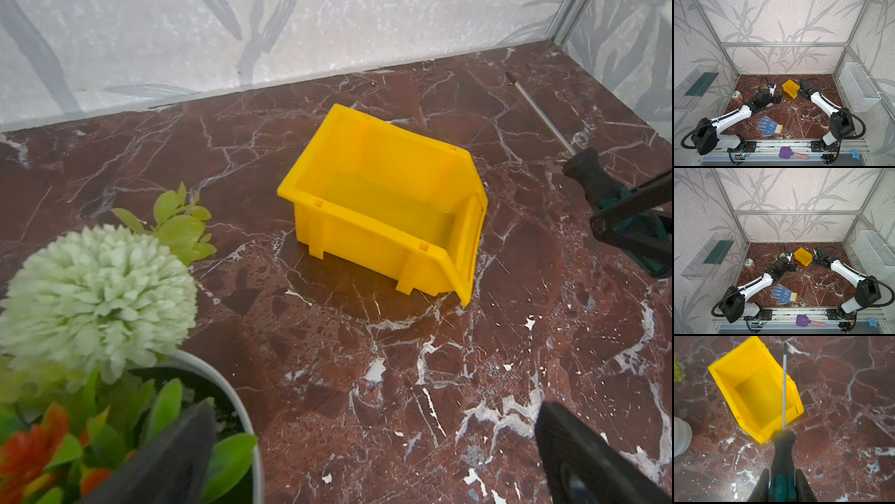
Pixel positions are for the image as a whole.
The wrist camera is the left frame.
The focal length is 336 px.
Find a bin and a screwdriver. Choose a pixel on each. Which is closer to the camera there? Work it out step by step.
Bin: pixel (385, 204), depth ≈ 37.1 cm
Screwdriver: pixel (590, 176), depth ≈ 21.6 cm
Depths: 21.6 < 37.1
Closer: screwdriver
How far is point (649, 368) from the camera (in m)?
0.319
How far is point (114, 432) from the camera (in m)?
0.114
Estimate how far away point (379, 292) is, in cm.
31.9
